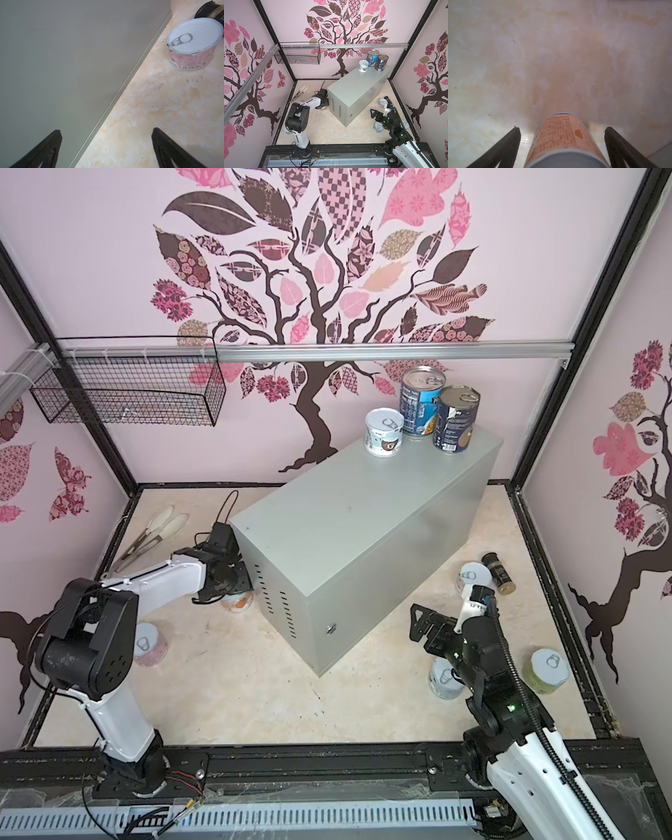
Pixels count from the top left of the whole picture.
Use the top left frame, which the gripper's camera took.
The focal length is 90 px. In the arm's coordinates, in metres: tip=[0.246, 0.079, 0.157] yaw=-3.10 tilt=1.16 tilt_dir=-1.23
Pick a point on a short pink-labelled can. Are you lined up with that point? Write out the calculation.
Short pink-labelled can: pixel (192, 43)
Spot straight below the gripper: (145, 140)
Offset right in the image ≈ 0.130 m
Offset up in the image ≈ 0.131 m
Image right, in the arm's axes = (cos(yaw), sin(yaw)) = (cos(-3.10), sin(-3.10)) = (-0.999, -0.042)
Image up, in the arm's axes = (-sin(yaw), cos(yaw)) = (0.042, -0.999)
Move = offset right × image right + offset up × image up = 0.130 × (-0.999, -0.042) + 0.131 × (0.042, -0.999) = (-0.124, -0.136) m
Goal = tip + move = (0.246, 0.079) + (-0.124, -0.136) = (0.122, -0.057) m
Distance to move = √((-0.124)² + (-0.136)²) = 0.184 m
Lined up (within 0.02 m)? 0.184 ≥ 0.02, so no
